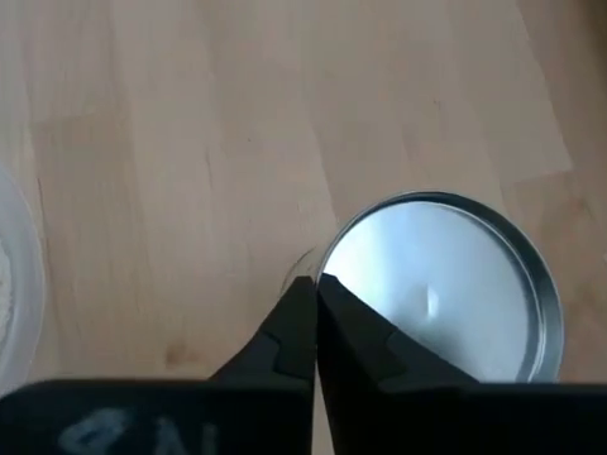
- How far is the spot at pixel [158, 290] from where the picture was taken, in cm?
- I'd say 18.9 centimetres.
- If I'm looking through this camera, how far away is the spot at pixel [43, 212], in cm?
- 18.7 centimetres or so.
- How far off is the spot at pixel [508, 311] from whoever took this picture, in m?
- It's 0.126 metres away.
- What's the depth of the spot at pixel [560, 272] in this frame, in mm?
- The camera is 223 millimetres from the spot at pixel [560, 272].
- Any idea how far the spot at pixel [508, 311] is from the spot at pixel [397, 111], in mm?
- roughly 134 millimetres
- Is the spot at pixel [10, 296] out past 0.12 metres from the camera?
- yes
